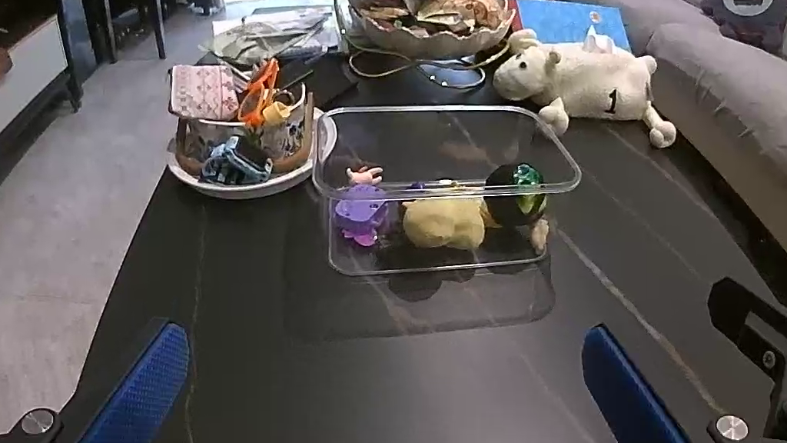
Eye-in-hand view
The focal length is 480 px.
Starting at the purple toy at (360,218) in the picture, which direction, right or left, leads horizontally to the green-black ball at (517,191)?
Right
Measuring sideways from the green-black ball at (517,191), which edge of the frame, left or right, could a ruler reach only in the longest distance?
Left
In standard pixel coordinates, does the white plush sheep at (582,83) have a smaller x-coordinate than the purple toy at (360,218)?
No
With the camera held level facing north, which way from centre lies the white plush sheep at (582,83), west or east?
East
